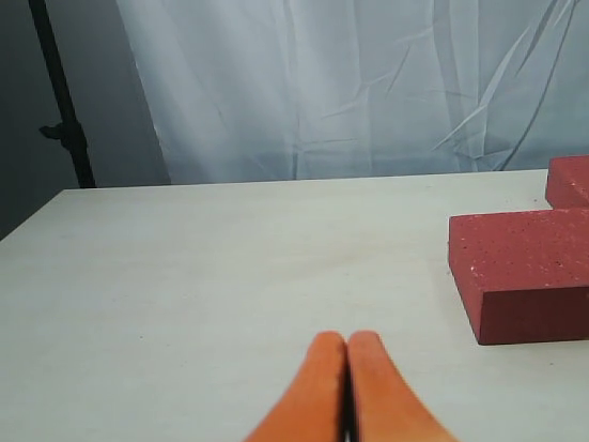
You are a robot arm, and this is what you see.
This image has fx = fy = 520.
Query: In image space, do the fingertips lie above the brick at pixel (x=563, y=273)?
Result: no
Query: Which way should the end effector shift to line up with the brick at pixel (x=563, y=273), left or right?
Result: right
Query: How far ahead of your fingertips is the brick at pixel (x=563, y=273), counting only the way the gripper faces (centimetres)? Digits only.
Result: 25.4
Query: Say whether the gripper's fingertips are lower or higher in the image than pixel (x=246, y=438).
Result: higher
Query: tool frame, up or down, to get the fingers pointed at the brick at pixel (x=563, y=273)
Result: down
